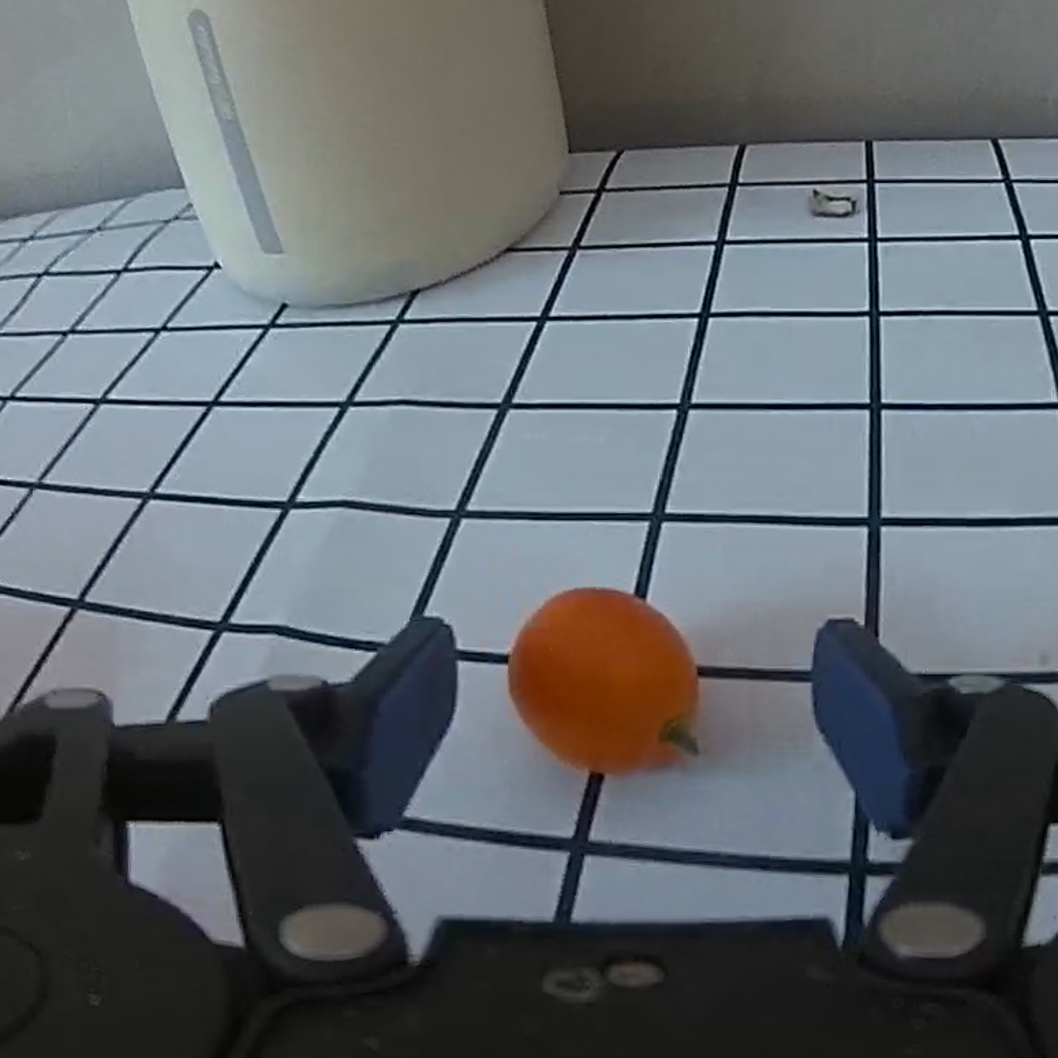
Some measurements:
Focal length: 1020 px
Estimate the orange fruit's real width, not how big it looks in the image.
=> About 3.1 cm
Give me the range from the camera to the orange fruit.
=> About 15.9 cm
